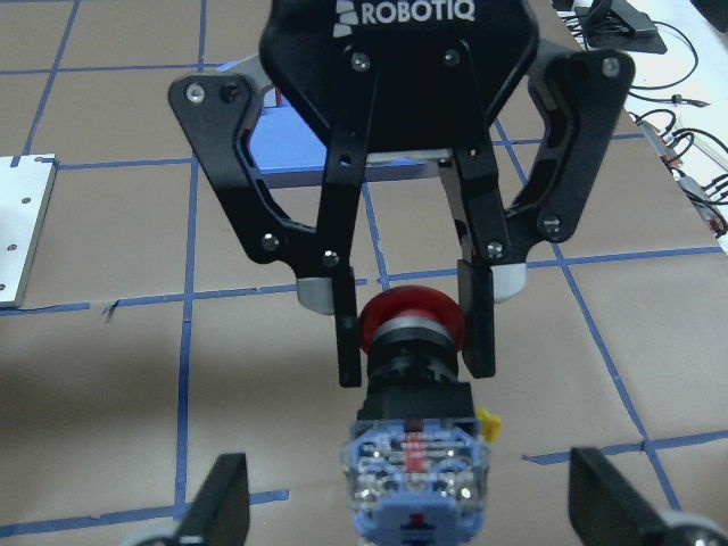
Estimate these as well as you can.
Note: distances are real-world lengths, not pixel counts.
[INFO] straight-line distance the spot at (361, 29) to the spot at (167, 507): 482 mm.
[INFO] depth at the spot at (300, 185): 759 mm.
[INFO] point-to-point distance the spot at (249, 412)–the spot at (166, 340): 132 mm.
[INFO] sensor-to-spot at (167, 507) distance: 492 mm.
[INFO] distance between the spot at (300, 185) and the spot at (98, 270): 286 mm.
